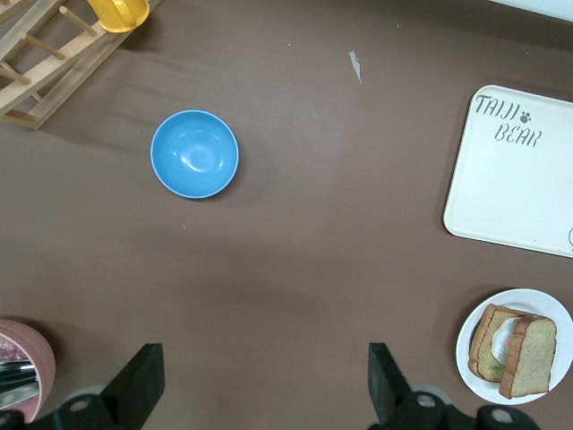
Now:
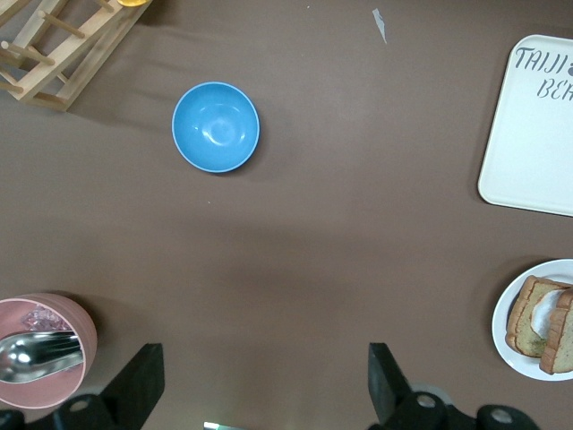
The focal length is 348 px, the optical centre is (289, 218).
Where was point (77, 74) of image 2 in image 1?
[52, 94]
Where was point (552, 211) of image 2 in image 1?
[509, 244]
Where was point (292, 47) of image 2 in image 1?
[272, 81]
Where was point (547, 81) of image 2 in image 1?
[503, 126]
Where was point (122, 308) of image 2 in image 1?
[86, 335]
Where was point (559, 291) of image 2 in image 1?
[515, 319]
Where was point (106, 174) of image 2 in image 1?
[77, 195]
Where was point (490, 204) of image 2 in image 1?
[454, 236]
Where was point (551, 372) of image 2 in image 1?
[509, 396]
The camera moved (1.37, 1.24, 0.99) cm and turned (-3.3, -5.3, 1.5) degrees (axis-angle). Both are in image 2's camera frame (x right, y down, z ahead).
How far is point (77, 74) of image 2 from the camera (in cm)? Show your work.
Same point in image 1: (52, 94)
Lens distortion: small
Corrected for the turn = (52, 94) rotated by (3.3, 5.3, -1.5) degrees = (89, 84)
Parallax in x = 89 − 77 = 12 px
Pixels from centre = 89 − 289 = -200 px
Depth = (focal length × move right − pixels from centre × move ahead) ÷ parallax = (348 × 1.37 − (-200) × 0.99) ÷ 12 = (476.76 − (-198)) ÷ 12 = 674.76 ÷ 12 = 56.2 cm
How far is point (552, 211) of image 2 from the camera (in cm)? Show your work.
Same point in image 1: (509, 244)
Lens distortion: small
Corrected for the turn = (509, 244) rotated by (3.3, 5.3, -1.5) degrees = (557, 218)
Parallax in y = 218 − 211 = 7 px, too small to triangulate
Estimated depth ≈ 57.5 cm
